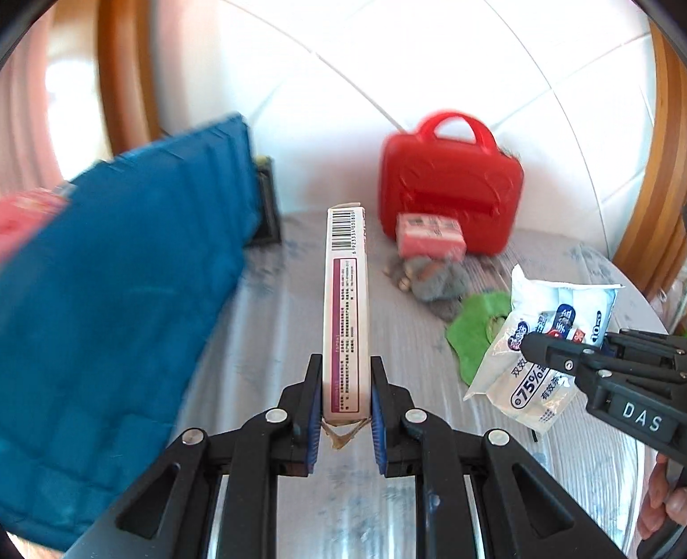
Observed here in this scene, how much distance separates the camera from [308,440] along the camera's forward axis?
0.070m

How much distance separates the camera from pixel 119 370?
6.01 inches

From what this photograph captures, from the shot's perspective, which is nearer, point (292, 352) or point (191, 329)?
point (191, 329)

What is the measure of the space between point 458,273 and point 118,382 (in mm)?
467

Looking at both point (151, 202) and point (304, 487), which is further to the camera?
point (304, 487)

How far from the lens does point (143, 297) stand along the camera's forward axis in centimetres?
18.6

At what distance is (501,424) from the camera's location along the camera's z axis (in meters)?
0.270

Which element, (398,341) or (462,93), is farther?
(462,93)

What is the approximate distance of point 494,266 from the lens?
0.517 metres

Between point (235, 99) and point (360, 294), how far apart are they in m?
0.665

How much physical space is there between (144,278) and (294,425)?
0.648 ft

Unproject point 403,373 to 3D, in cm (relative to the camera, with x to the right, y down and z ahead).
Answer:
(8.1, 12.5, 34.4)

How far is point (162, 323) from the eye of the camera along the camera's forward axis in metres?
0.213

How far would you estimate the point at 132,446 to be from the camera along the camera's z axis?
151mm

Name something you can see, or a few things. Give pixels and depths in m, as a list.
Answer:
- blue crate [107,304]: 0.145 m
- ointment box [346,304]: 0.115 m
- table [272,330]: 0.404 m

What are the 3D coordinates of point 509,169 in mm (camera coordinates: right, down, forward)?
(309, -208, 414)

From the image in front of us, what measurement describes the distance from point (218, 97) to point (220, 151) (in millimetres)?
402

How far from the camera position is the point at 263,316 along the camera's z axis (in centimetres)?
42.6
